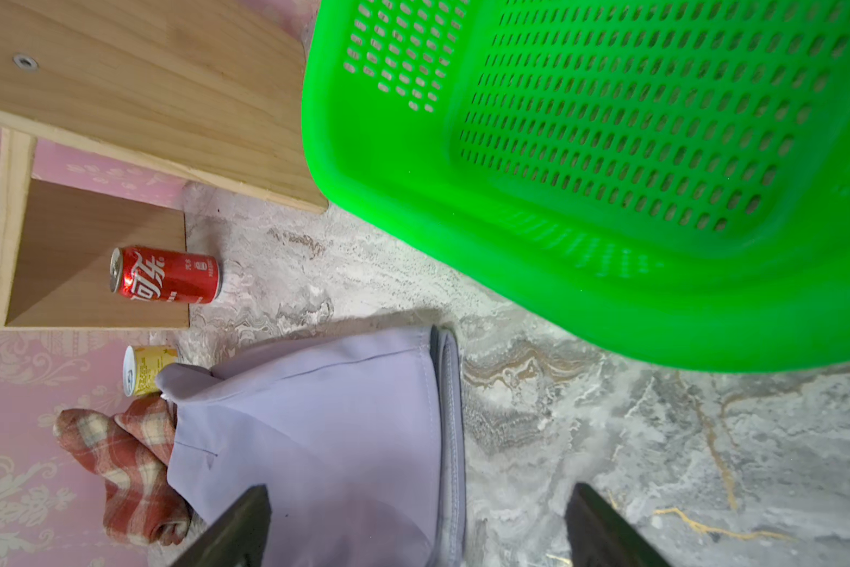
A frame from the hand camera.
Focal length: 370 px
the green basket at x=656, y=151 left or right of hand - right
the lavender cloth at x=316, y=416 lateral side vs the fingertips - left
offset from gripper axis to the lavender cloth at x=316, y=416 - left by 9.2 cm, down by 15.9 cm
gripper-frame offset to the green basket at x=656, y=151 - right by 11.4 cm, up by 6.9 cm, forward by 12.2 cm
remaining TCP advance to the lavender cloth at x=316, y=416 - 19.9 cm
